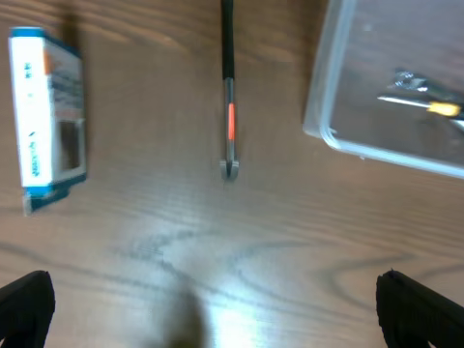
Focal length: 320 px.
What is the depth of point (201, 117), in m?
0.329
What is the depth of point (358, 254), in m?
0.355
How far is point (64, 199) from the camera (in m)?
0.332
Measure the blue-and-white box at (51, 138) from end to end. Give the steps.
Real size: about 15.3 cm
Opposite edges: (42, 29), (57, 199)
Apparent size = sqrt((57 - 42)^2 + (199 - 29)^2) = 171 px
